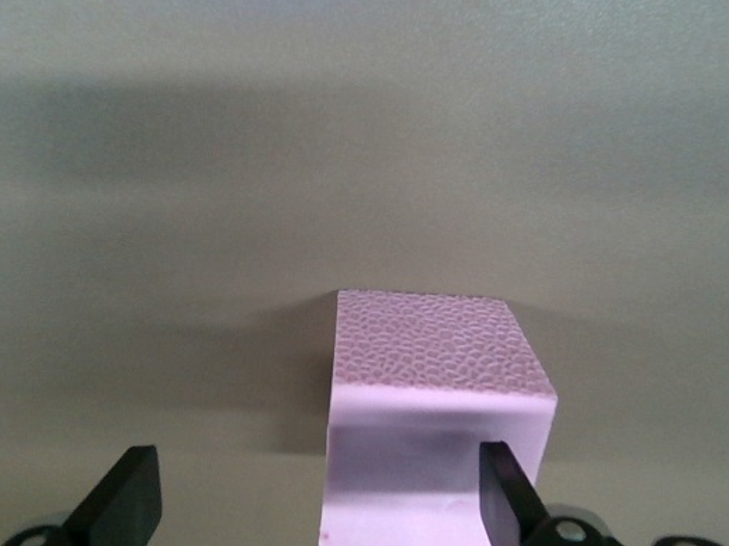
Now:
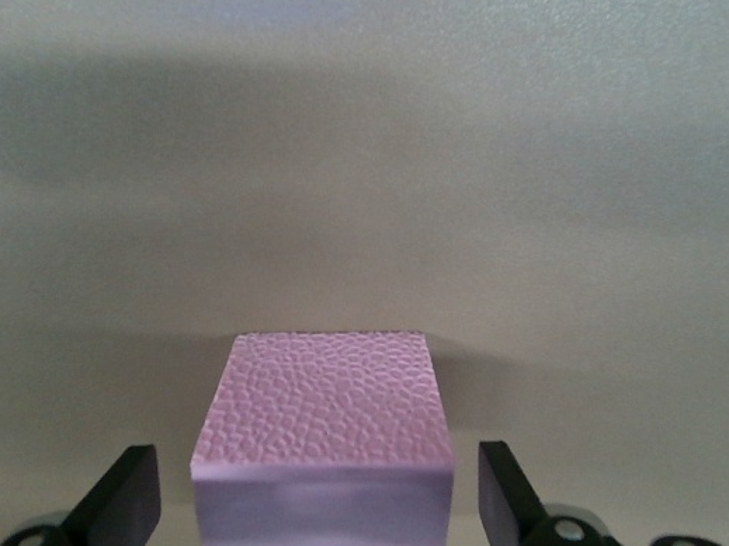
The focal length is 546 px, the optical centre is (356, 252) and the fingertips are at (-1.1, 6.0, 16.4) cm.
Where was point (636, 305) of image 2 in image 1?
[675, 276]
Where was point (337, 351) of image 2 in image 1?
[433, 308]
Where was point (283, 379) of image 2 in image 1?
[392, 327]
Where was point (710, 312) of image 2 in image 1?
out of view
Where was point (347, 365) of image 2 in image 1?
[445, 320]
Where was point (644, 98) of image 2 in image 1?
[669, 95]
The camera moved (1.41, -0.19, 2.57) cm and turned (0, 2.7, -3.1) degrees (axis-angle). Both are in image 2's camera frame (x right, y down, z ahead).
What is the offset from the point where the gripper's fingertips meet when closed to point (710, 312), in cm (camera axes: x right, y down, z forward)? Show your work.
Match in image 1: out of view, so can't triangulate
Depth by eye ≈ 17.1 cm
Right of the camera = (x − centre x) × depth ÷ focal length = (710 − 356) × 17.1 ÷ 546 = 11.1 cm
Down from the camera = (y − centre y) × depth ÷ focal length = (312 − 252) × 17.1 ÷ 546 = 1.9 cm
From the fingertips = (right, down, depth) − fingertips = (11.1, 1.9, 17.1) − (-1.1, 6.0, 16.4) = (12.2, -4.1, 0.7) cm
Between the fingers? no
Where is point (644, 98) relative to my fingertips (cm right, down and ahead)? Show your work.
Match in image 1: (669, 95)
Lens distortion: small
Corrected for the turn = (669, 95) rotated by (0, -2.7, 3.1) degrees = (643, 115)
Shift in y = 115 − 98 = 17 px
Pixels from centre = 115 − 252 = -137 px
Depth = (focal length × move down − pixels from centre × move ahead) ÷ shift = (546 × (-0.19) − (-137) × 2.57) ÷ 17 = (-103.74 − (-352.09)) ÷ 17 = 248.35 ÷ 17 = 14.6 cm
Right of the camera = (x − centre x) × depth ÷ focal length = (644 − 356) × 14.6 ÷ 546 = 7.7 cm
Down from the camera = (y − centre y) × depth ÷ focal length = (98 − 252) × 14.6 ÷ 546 = -4.1 cm
From the fingertips = (right, down, depth) − fingertips = (7.7, -4.1, 14.6) − (-1.1, 6.0, 16.4) = (8.8, -10.1, -1.8) cm
Between the fingers? no
